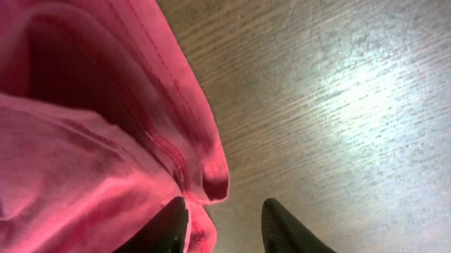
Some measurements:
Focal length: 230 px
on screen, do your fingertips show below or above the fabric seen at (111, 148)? Below.
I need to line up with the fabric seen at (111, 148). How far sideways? Left: 2.1 inches.
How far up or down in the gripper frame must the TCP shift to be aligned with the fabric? Up: 0.7 inches.
